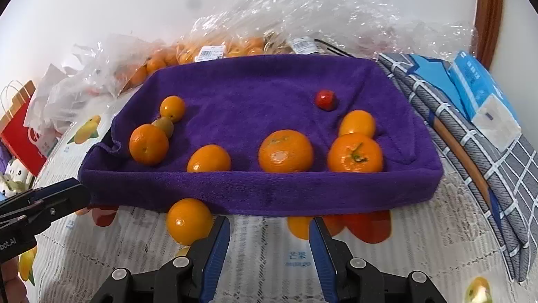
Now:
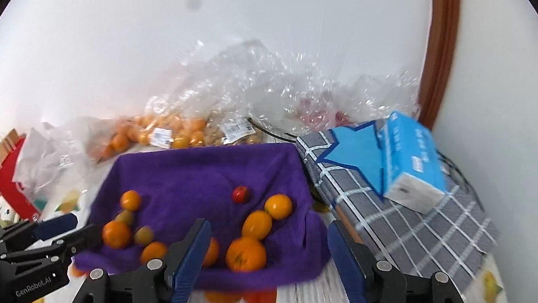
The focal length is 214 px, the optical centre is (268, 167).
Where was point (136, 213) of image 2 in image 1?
[178, 124]
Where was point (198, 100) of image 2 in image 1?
[254, 21]
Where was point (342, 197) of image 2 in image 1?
[443, 107]
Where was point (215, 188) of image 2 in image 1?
[287, 95]
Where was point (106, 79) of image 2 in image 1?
[143, 7]
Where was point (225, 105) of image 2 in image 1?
[287, 26]
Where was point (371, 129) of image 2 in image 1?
[441, 65]
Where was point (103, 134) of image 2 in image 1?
[136, 57]
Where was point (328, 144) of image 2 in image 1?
[410, 64]
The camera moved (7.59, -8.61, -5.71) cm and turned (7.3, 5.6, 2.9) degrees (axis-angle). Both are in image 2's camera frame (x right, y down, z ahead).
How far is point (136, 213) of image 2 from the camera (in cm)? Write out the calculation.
Match in image 1: (178, 124)
Lens distortion: too large to triangulate
Estimated depth ≈ 28.0 cm
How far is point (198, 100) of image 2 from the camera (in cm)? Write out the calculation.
Match in image 1: (254, 21)
Lens distortion: too large to triangulate
Estimated depth ≈ 40.3 cm
